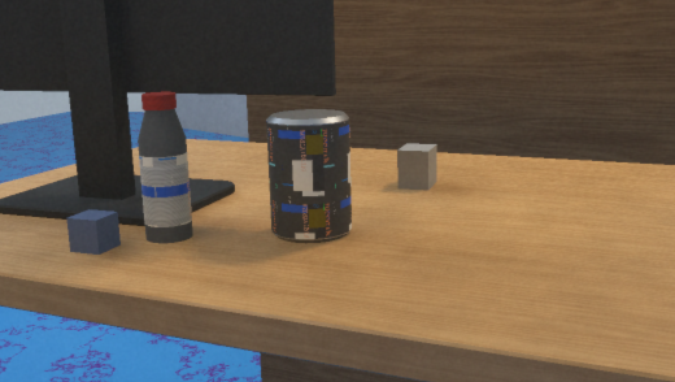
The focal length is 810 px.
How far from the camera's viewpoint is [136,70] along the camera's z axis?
2.749ft

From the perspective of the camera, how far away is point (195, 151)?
117.9cm

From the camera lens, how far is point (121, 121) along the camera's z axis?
84.0 cm

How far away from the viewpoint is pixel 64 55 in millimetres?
867

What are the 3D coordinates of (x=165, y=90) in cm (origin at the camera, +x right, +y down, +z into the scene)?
(-17.7, -10.4, 83.1)

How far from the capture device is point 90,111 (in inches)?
33.00

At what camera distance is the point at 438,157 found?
1.08 metres

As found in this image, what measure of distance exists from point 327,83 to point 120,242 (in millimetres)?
241

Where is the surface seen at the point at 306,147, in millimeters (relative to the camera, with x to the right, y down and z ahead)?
(-26, -37, 687)

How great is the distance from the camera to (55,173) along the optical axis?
3.436 feet

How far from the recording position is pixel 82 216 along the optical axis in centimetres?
70.2

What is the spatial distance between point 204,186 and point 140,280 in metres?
0.28

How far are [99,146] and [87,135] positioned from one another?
0.057 feet

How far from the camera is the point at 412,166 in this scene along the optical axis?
89.7 cm

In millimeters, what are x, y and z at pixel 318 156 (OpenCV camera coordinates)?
(-16, -29, 691)
